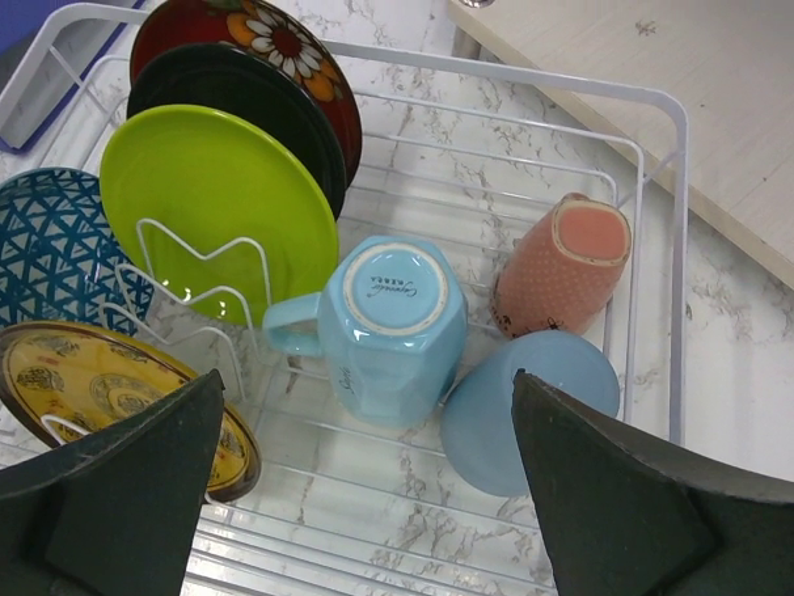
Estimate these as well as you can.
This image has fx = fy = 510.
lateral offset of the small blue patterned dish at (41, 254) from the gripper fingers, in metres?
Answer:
left by 0.188
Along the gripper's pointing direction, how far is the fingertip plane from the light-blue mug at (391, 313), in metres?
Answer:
0.068
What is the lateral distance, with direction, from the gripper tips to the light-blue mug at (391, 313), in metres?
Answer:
right by 0.011
